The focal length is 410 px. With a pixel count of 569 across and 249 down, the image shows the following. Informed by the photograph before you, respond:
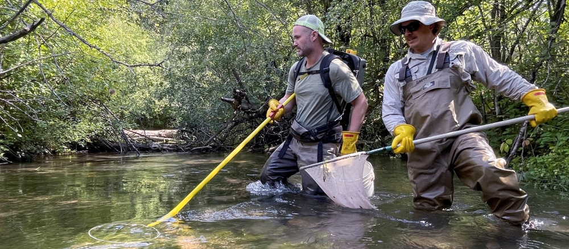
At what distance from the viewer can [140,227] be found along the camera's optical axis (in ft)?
10.0

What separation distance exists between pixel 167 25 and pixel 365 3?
580 cm

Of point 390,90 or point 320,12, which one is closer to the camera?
point 390,90

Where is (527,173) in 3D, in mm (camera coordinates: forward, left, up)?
(5355, -3141, -636)

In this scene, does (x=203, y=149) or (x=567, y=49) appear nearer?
(x=567, y=49)

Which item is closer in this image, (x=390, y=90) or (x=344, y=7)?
(x=390, y=90)

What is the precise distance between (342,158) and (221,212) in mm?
1139

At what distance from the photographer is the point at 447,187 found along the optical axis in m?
3.26

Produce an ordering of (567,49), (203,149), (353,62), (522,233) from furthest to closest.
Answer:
(203,149), (567,49), (353,62), (522,233)

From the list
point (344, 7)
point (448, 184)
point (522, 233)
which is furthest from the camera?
point (344, 7)

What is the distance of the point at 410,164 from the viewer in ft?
11.1

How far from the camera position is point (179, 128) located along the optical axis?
483 inches

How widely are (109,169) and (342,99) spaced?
4.92 metres

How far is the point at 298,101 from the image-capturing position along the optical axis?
4.35 m

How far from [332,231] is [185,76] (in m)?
9.09

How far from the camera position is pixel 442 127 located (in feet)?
10.2

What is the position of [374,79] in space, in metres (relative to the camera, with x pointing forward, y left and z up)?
(9.02, -1.96, 0.98)

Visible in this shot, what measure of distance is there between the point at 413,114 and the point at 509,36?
158 inches

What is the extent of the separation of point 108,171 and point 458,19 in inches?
254

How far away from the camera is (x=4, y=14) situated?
217 inches

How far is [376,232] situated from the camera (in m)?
2.85

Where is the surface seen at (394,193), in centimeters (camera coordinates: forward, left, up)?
(468, -124, -77)

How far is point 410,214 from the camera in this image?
11.1 ft
